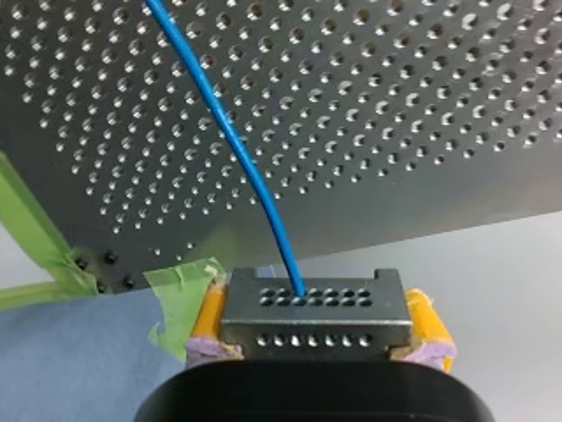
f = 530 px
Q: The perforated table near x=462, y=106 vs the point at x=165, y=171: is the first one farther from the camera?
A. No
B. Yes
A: A.
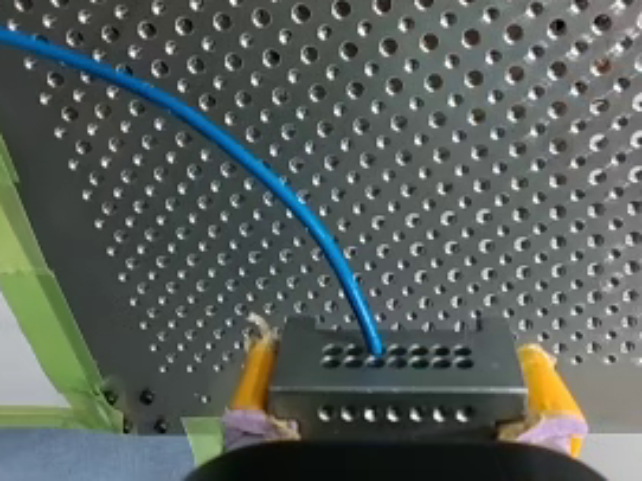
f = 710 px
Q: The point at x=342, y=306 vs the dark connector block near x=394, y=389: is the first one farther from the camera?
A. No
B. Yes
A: B.
